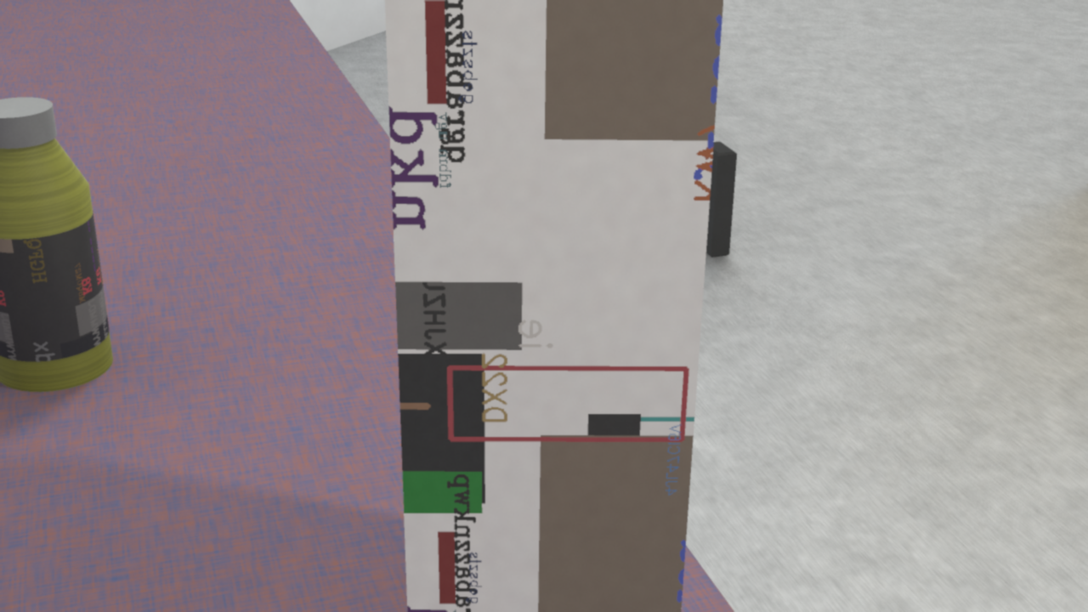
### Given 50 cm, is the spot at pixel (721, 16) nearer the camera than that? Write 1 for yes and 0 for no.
1

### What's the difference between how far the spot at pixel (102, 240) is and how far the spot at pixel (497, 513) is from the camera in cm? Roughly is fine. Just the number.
49

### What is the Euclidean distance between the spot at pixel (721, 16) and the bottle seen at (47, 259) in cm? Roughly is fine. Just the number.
42

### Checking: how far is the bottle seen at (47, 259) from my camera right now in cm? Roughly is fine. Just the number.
56

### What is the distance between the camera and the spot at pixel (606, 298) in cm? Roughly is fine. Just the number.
24

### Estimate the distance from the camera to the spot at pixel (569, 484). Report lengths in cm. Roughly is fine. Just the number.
26

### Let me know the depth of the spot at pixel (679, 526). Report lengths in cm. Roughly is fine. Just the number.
26

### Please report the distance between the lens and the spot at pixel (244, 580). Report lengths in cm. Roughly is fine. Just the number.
47

